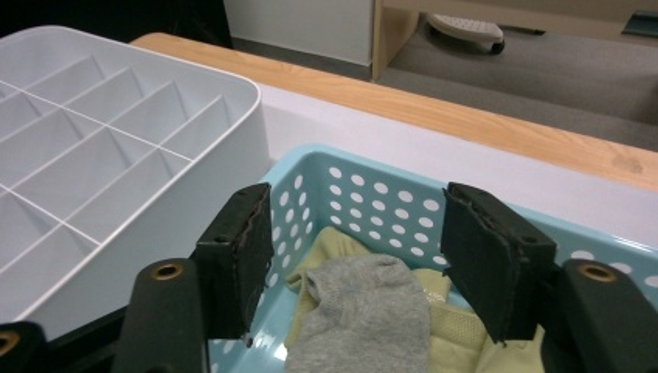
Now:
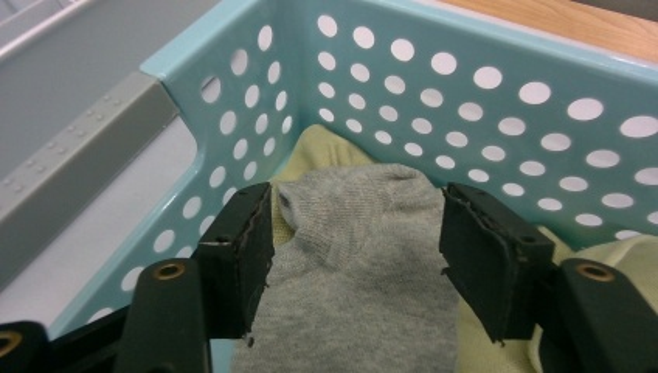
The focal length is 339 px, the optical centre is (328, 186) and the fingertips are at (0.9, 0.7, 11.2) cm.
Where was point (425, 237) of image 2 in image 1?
[403, 304]
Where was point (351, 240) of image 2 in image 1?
[355, 307]
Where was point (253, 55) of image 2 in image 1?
[291, 192]
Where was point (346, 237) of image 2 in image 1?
[352, 305]
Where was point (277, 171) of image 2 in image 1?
[302, 259]
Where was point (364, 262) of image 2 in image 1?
[364, 321]
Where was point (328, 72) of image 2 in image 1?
[336, 195]
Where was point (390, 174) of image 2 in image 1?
[379, 262]
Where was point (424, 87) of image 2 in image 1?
[396, 208]
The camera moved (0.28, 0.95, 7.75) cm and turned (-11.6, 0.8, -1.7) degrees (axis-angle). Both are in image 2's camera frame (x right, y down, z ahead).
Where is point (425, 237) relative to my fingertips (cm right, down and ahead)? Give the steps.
Match in image 1: (403, 304)
Lens distortion: small
Without the rotation = (403, 304) rotated by (11.6, -0.8, 1.7) degrees = (392, 233)
Shift in x = 392 − 425 = -33 px
Pixels from centre = 392 − 328 = 64 px
Depth = (focal length × move right − pixels from centre × move ahead) / shift = (339 × 0.28 − 64 × 7.75) / (-33) = (94.92 − 496) / (-33) = -401.08 / (-33) = 12.2 cm
Right of the camera = (x − centre x) × depth / focal length = (425 − 328) × 12.2 / 339 = 3.5 cm
Down from the camera = (y − centre y) × depth / focal length = (237 − 186) × 12.2 / 339 = 1.8 cm
Offset = (right, down, depth) − fingertips = (3.5, 1.8, 12.2) − (0.9, 0.7, 11.2) = (2.6, 1.1, 1.0) cm
Would closing now pinch that exact spot? maybe
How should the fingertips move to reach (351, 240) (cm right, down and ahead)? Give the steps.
Match in image 1: (355, 307)
Lens distortion: small
Without the rotation = (355, 307) rotated by (11.6, -0.8, 1.7) degrees = (347, 234)
Shift in y = 234 − 240 = -6 px, too small to triangulate
Depth ≈ 12.2 cm
Right of the camera = (x − centre x) × depth / focal length = (351 − 328) × 12.2 / 339 = 0.8 cm
Down from the camera = (y − centre y) × depth / focal length = (240 − 186) × 12.2 / 339 = 1.9 cm
Offset = (right, down, depth) − fingertips = (0.8, 1.9, 12.2) − (0.9, 0.7, 11.2) = (-0.1, 1.2, 1.0) cm
Would closing now pinch that exact spot? maybe
